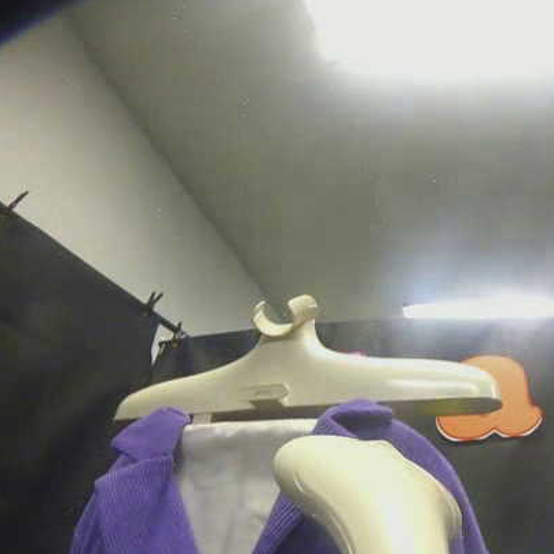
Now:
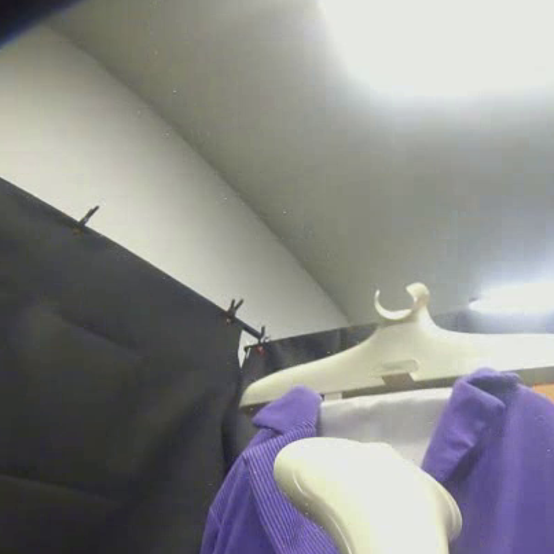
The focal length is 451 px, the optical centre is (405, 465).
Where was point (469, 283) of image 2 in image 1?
[405, 288]
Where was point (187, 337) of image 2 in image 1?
[101, 331]
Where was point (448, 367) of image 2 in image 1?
[323, 393]
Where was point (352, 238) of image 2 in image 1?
[291, 233]
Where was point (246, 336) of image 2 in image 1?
[163, 330]
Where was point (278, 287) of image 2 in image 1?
[202, 281]
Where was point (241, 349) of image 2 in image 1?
[155, 345]
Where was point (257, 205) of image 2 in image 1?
[201, 193]
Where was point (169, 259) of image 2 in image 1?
[100, 245]
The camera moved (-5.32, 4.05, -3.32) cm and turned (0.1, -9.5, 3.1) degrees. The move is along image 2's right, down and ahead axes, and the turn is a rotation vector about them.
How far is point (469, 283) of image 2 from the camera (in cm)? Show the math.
Match in image 1: (405, 288)
Lens distortion: too large to triangulate
Estimated depth ≈ 283.9 cm
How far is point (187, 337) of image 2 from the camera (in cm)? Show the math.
Match in image 1: (101, 331)
Lens distortion: too large to triangulate
Estimated depth ≈ 108.8 cm
